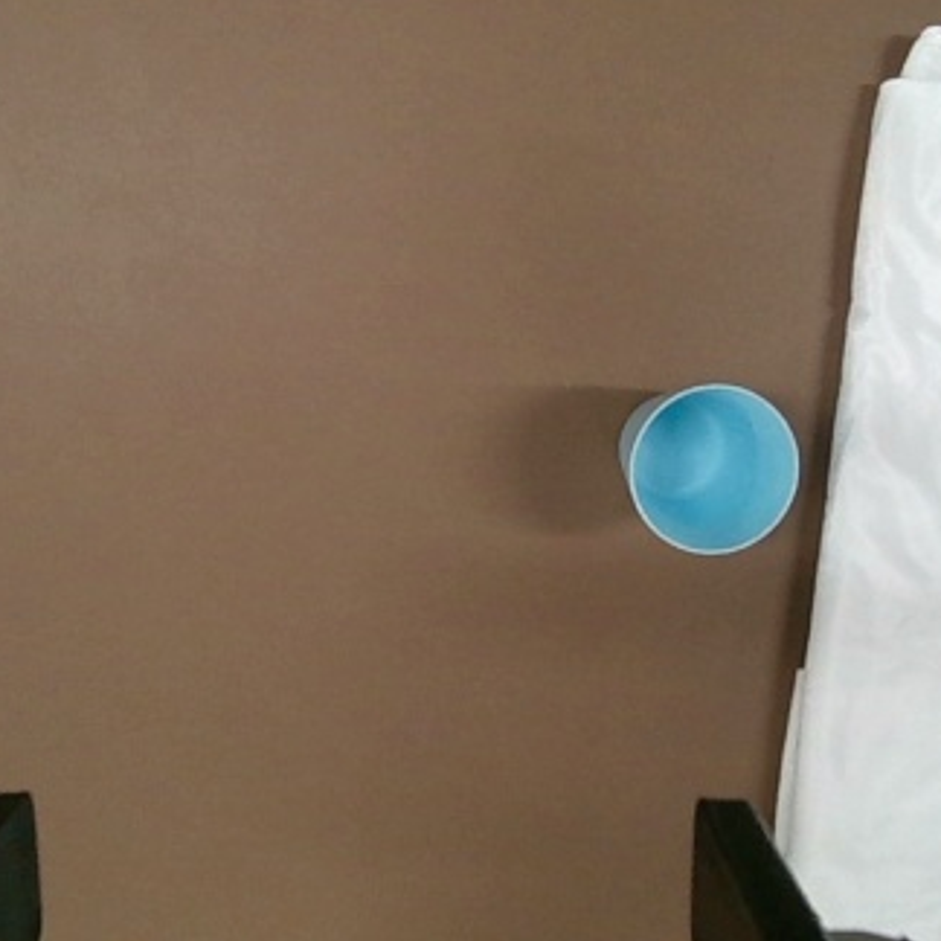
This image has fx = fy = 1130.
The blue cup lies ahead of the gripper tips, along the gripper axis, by 42 cm.
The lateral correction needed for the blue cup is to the right.
